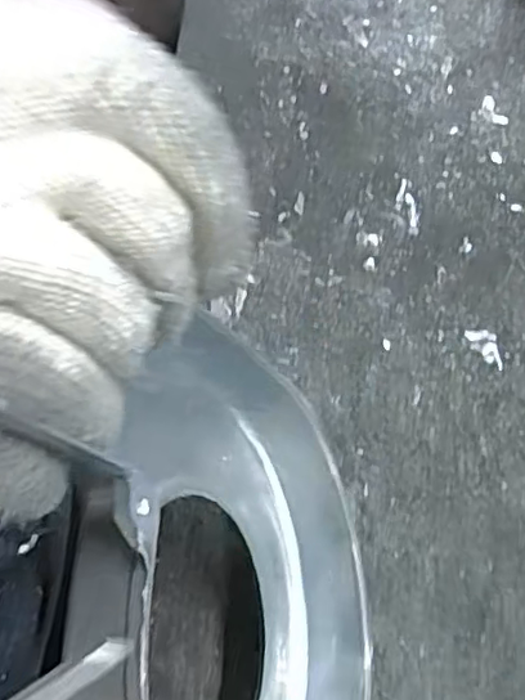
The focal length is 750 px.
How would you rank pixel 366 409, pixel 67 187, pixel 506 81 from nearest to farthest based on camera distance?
pixel 67 187
pixel 366 409
pixel 506 81

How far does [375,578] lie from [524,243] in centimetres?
16.7

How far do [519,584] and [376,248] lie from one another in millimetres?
157

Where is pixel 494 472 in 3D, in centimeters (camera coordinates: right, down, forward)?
(9.8, 5.0, 31.8)

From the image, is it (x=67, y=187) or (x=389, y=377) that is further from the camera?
(x=389, y=377)

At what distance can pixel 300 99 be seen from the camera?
0.389 meters

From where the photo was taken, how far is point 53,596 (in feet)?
1.272

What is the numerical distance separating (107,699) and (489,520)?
0.180m

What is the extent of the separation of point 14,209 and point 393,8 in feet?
1.063

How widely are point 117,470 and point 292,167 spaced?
0.756ft

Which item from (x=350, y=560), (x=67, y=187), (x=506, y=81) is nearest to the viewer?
(x=67, y=187)

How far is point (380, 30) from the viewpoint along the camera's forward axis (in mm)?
399

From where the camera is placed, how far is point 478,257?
1.144 ft

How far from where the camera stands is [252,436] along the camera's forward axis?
11.95 inches

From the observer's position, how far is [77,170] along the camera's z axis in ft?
0.516

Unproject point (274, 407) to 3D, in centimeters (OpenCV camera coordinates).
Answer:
(0.5, 2.1, 29.0)

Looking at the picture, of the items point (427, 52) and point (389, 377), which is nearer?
point (389, 377)

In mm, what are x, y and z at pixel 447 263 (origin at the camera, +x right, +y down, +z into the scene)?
(88, -42, 350)

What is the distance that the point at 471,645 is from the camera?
0.982 ft

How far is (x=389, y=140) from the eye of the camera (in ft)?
1.236

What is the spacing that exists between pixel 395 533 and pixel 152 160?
0.670ft

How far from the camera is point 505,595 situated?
30.3 centimetres

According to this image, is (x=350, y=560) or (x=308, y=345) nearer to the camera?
(x=350, y=560)
